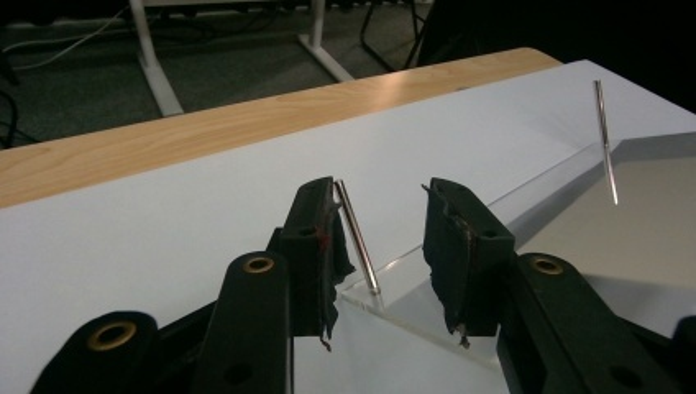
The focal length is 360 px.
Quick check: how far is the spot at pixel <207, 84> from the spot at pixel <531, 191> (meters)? 1.468 meters
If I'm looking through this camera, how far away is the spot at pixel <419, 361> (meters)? 0.190 meters
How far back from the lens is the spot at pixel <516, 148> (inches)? 13.7 inches
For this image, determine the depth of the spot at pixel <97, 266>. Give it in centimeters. 19.8 centimeters
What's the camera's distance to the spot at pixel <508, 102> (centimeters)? 41.0 centimeters
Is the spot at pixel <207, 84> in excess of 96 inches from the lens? no
